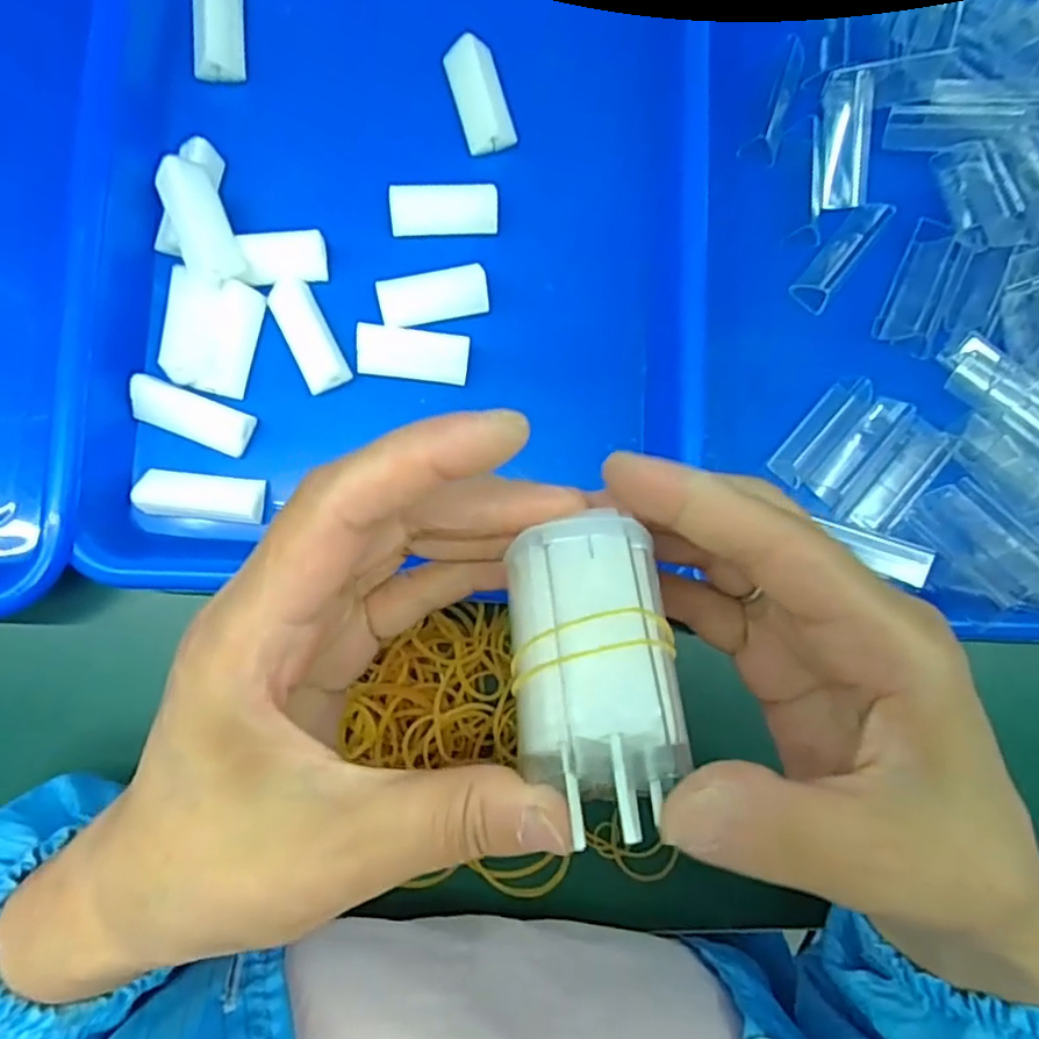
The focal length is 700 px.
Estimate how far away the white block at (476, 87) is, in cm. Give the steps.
Opposite edges: (461, 35), (497, 152)
Actual size: about 5.4 cm
Size in the image = sqrt((497 - 461)^2 + (152 - 35)^2) = 122 px
Distance = focal length * actual size / size in the image = 700 * 5.4 / 122 = 31.0 cm
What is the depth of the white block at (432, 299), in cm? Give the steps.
Opposite edges: (378, 306), (487, 286)
Actual size: about 4.7 cm
Size in the image = sqrt((487 - 378)^2 + (306 - 286)^2) = 111 px
Distance = focal length * actual size / size in the image = 700 * 4.7 / 111 = 29.6 cm
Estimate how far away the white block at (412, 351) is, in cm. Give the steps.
Opposite edges: (355, 348), (469, 361)
Actual size: about 4.8 cm
Size in the image = sqrt((469 - 355)^2 + (361 - 348)^2) = 115 px
Distance = focal length * actual size / size in the image = 700 * 4.8 / 115 = 29.2 cm
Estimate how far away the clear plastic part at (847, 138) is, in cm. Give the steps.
Opposite edges: (850, 68), (845, 209)
Actual size: about 6.6 cm
Size in the image = sqrt((850 - 845)^2 + (209 - 68)^2) = 141 px
Distance = focal length * actual size / size in the image = 700 * 6.6 / 141 = 32.8 cm
